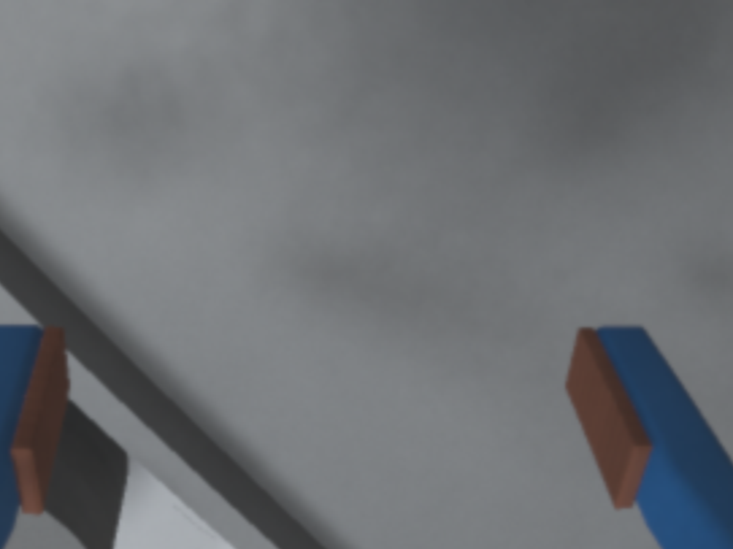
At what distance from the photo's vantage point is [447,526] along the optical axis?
192 mm

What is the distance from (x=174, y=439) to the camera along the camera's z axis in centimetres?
16.6

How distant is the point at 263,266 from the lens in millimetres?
159

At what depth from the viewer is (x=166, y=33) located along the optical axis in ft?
0.453

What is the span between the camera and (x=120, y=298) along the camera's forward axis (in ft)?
0.527

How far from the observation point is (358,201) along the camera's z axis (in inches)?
6.07

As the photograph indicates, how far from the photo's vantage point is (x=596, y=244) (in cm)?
16.1

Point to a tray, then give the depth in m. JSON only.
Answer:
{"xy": [471, 55], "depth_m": 0.143}

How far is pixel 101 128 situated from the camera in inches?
5.70
